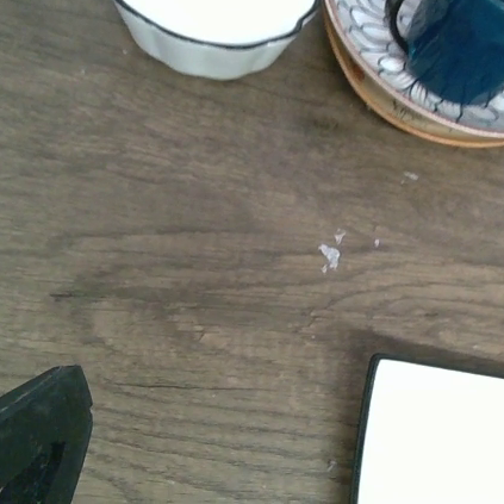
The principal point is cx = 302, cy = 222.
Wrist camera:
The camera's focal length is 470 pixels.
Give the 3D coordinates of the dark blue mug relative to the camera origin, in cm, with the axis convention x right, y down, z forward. (10.9, -11.2, 26.0)
